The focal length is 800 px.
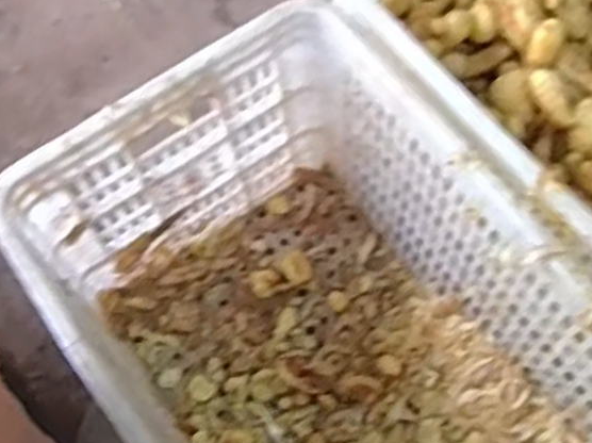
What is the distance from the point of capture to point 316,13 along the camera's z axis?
2.483ft

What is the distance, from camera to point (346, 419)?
33.68 inches

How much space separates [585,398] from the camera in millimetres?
711

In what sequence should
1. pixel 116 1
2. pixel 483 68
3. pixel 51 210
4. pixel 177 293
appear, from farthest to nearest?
pixel 116 1, pixel 177 293, pixel 483 68, pixel 51 210

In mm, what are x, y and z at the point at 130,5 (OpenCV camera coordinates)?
(-219, -282, 1136)

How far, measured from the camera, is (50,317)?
0.634 metres

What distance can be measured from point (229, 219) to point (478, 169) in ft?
1.251

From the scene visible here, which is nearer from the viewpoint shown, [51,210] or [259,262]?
[51,210]

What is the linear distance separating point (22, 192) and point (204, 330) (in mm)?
284

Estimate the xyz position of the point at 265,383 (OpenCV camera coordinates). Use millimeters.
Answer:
(-33, 182, 879)

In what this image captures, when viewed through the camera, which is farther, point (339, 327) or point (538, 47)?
point (339, 327)

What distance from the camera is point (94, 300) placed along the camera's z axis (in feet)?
2.965

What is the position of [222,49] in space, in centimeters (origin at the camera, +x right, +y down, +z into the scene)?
(-6.4, -14.9, 74.5)

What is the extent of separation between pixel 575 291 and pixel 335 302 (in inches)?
13.64

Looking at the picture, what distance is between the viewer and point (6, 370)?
3.042 feet

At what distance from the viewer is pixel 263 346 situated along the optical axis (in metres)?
0.901

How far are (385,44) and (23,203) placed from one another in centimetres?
35.7

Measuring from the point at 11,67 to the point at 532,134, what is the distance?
2.282 feet

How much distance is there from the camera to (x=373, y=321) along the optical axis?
90.7 cm

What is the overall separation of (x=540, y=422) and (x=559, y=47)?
36.8 centimetres

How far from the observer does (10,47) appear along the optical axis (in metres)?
1.125

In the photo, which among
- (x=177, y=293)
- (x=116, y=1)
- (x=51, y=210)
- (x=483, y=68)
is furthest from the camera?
(x=116, y=1)
